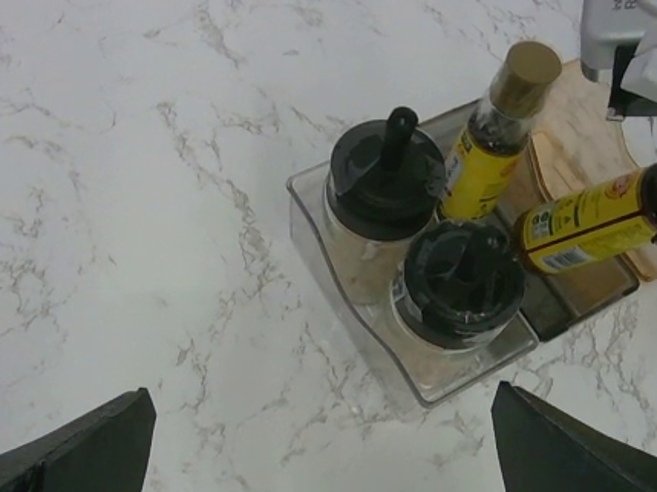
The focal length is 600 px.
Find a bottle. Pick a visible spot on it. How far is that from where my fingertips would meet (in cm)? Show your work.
Where the fingertips would meet: at (320, 404), depth ≈ 14.9 cm
Bottle: at (490, 146), depth ≈ 32.9 cm
Forward = object depth − fingertip depth = 32.9 − 14.9 = 18.0 cm
Right of the fingertips ≈ 9.2 cm
Down from the fingertips ≈ -11.9 cm
Straight-line distance = √(forward² + right² + down²) = √(18.0² + 9.2² + (-11.9)²) = 23.5 cm
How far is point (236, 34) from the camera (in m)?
0.478
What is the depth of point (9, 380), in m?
0.365
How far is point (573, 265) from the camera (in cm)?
35.4
